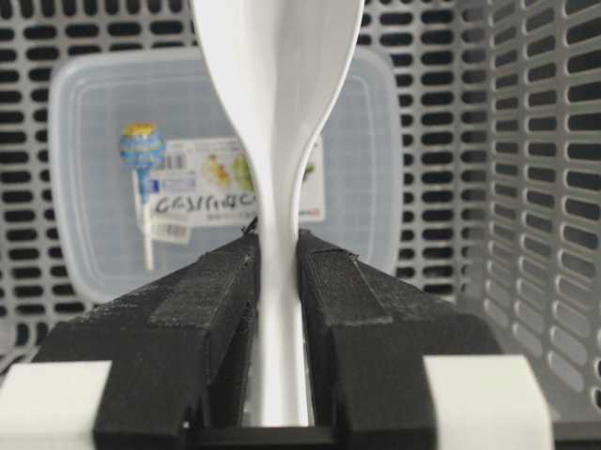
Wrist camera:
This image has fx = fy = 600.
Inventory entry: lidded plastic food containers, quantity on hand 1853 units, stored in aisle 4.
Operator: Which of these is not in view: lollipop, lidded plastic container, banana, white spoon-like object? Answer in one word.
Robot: Banana
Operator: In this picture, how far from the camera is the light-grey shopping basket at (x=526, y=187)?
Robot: Roughly 382 millimetres
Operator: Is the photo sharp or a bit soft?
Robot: The photo looks a bit soft, with fine details such as the small print on the label hard to read.
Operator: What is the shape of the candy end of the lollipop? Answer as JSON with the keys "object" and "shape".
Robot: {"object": "lollipop candy end", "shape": "round"}
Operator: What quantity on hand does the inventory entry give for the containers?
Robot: 1853 units
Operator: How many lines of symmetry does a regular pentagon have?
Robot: A regular pentagon has five lines of symmetry.
